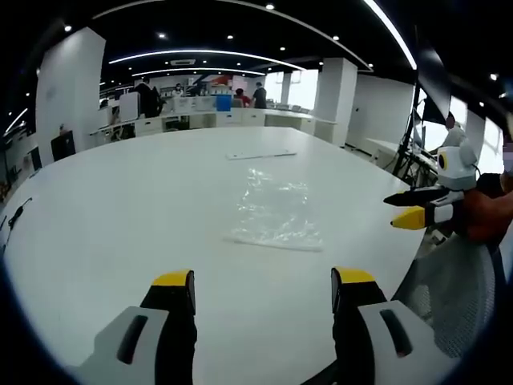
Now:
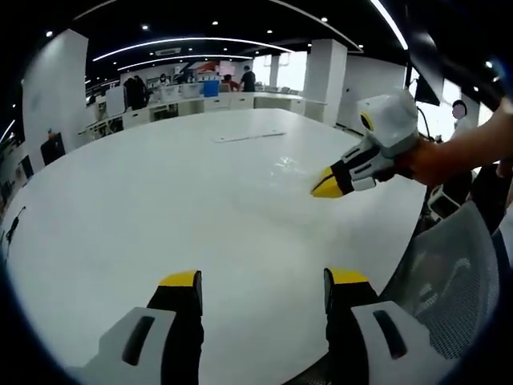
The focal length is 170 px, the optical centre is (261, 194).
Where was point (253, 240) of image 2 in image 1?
[262, 258]
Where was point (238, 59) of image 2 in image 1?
[251, 75]
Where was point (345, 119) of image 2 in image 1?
[354, 139]
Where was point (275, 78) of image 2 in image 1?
[286, 95]
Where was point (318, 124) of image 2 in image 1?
[328, 145]
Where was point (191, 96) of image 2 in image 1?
[204, 109]
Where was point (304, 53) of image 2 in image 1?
[316, 71]
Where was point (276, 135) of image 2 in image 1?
[288, 155]
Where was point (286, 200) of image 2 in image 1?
[295, 221]
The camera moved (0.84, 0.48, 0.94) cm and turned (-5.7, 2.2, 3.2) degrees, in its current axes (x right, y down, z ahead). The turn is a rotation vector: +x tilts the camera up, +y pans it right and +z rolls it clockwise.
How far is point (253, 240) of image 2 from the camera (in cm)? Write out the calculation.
Same point in image 1: (262, 258)
Lens distortion: small
Corrected for the turn = (262, 258) rotated by (5.7, -2.2, -3.2) degrees = (259, 239)
Shift in x = 259 - 253 = 6 px, too small to triangulate
Depth ≈ 24.0 cm
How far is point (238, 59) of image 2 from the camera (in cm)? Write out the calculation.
Same point in image 1: (251, 75)
Lens distortion: too large to triangulate
Depth ≈ 517.8 cm
